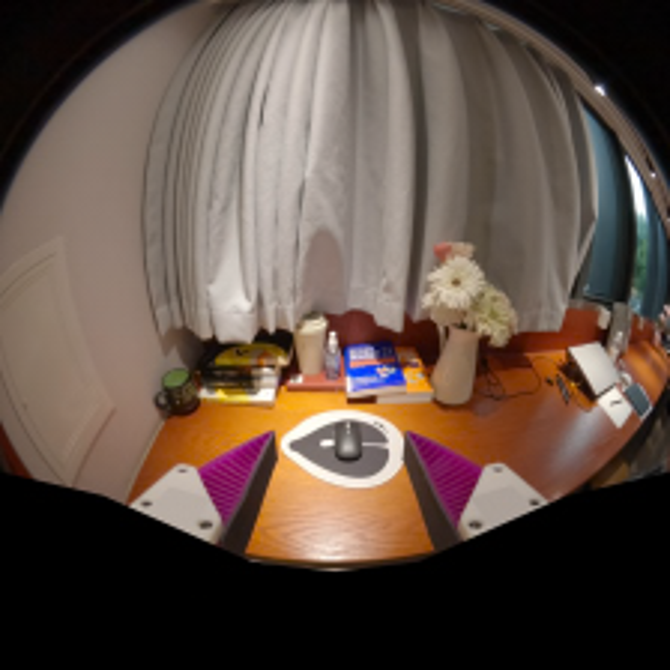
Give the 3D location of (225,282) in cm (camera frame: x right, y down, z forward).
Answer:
(-23.1, -10.8, 51.0)

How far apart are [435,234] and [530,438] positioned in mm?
567

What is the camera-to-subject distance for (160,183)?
1.407ft

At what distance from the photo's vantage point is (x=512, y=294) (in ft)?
1.98

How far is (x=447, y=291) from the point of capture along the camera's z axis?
1.534 ft

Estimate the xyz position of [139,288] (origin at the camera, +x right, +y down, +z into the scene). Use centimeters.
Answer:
(-45.3, -10.5, 46.8)

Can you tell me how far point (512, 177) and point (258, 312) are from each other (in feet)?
2.48

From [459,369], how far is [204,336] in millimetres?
606

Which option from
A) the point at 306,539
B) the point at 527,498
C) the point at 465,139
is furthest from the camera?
the point at 465,139

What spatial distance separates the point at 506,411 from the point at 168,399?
2.914 feet

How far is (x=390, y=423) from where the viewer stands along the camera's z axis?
0.58m

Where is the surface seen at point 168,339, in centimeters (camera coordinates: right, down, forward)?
(-45.3, 1.4, 60.8)

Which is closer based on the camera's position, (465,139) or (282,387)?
(465,139)

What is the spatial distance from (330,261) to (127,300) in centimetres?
47.8

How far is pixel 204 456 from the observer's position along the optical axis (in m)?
0.48

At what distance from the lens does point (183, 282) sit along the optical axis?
0.53 m

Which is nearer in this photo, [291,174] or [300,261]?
[291,174]

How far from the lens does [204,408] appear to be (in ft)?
2.01

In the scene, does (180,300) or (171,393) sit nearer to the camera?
(171,393)

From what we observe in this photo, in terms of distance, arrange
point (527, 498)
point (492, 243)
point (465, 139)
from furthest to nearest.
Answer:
1. point (492, 243)
2. point (465, 139)
3. point (527, 498)

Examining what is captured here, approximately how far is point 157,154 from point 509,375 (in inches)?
47.03

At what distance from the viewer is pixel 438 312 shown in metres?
0.53

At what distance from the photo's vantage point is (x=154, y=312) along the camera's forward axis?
528 mm
